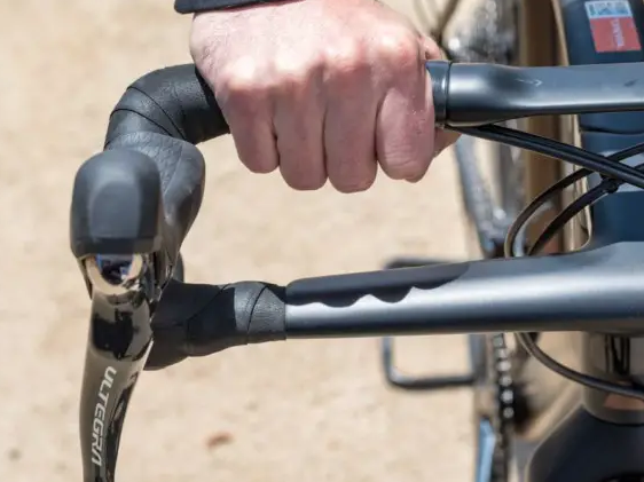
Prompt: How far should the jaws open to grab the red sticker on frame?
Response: 1.3 inches

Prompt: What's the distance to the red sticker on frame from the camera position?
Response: 34.0 inches

